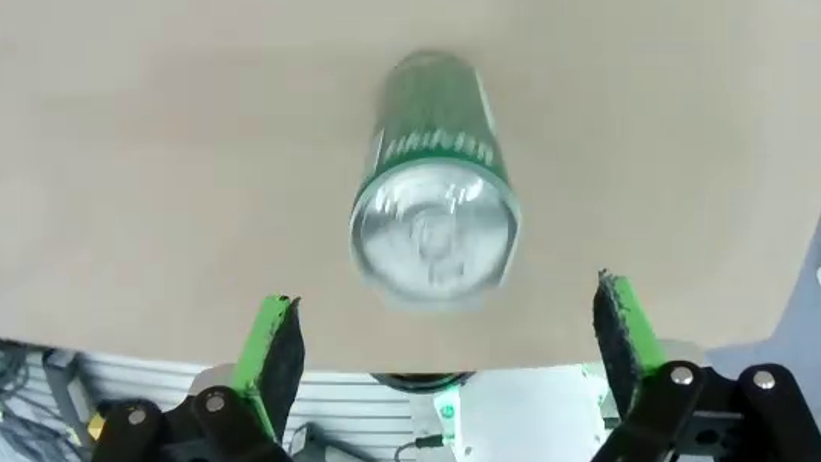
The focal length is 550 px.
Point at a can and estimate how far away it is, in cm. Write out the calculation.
Position in the image: (428, 184)
Edge pixels: (371, 163), (514, 198)
Span in pixels = sqrt((514 - 371)^2 + (198 - 163)^2) = 147 px
Actual span: about 4.4 cm
Distance from the camera = focal length * actual span / span in pixels = 550 * 4.4 / 147 = 16.5 cm
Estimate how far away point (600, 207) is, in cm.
31.5
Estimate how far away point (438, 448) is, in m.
0.532
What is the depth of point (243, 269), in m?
0.323
